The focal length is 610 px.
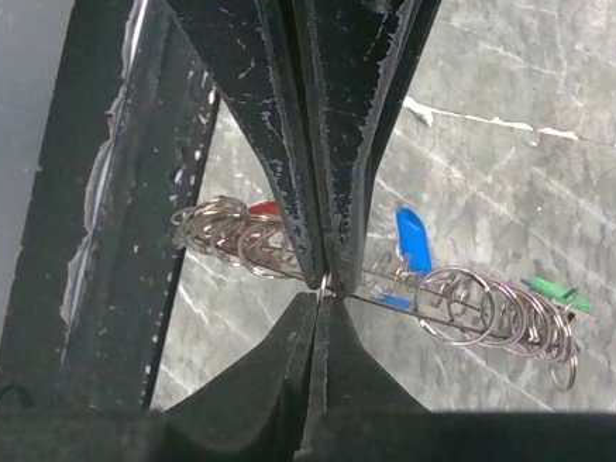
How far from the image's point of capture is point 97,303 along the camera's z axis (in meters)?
0.410

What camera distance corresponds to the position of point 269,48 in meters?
0.099

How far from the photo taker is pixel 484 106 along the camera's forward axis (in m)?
0.346

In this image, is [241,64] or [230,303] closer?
[241,64]

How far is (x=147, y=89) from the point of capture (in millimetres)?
405

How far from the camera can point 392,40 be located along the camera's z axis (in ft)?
0.312

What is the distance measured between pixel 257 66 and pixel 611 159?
0.284m

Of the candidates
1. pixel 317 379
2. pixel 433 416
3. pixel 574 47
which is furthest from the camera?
pixel 574 47

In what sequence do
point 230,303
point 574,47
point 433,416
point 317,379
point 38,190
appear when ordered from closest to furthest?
1. point 433,416
2. point 317,379
3. point 574,47
4. point 230,303
5. point 38,190

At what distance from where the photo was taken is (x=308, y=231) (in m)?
0.129

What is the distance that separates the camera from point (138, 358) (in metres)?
0.403

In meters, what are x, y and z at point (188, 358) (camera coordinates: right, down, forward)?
(-0.076, 0.081, 0.394)

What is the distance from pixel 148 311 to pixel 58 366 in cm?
7.5

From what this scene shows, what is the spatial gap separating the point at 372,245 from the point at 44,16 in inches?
10.93

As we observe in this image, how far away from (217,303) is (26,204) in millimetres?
155

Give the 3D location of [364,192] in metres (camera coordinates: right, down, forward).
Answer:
(0.013, -0.008, 0.134)

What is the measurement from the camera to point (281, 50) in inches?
3.93

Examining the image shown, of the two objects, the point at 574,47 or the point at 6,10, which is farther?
the point at 6,10

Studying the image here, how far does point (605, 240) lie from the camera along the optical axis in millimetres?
325

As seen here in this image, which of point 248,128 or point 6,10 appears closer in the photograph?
point 248,128

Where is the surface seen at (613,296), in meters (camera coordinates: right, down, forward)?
(0.167, 0.036, 0.323)

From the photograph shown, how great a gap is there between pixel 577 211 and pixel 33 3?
38.3 cm
